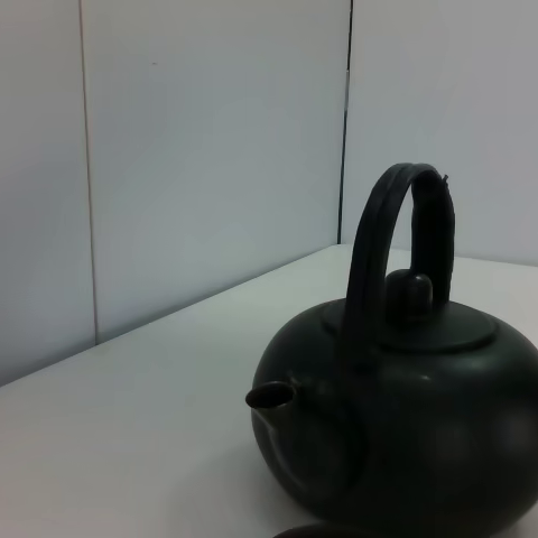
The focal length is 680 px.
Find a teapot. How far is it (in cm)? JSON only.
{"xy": [395, 400], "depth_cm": 26.6}
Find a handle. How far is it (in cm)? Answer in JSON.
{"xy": [433, 219], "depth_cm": 32.0}
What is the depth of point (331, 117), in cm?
79.2
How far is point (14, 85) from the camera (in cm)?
44.5
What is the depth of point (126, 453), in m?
0.374
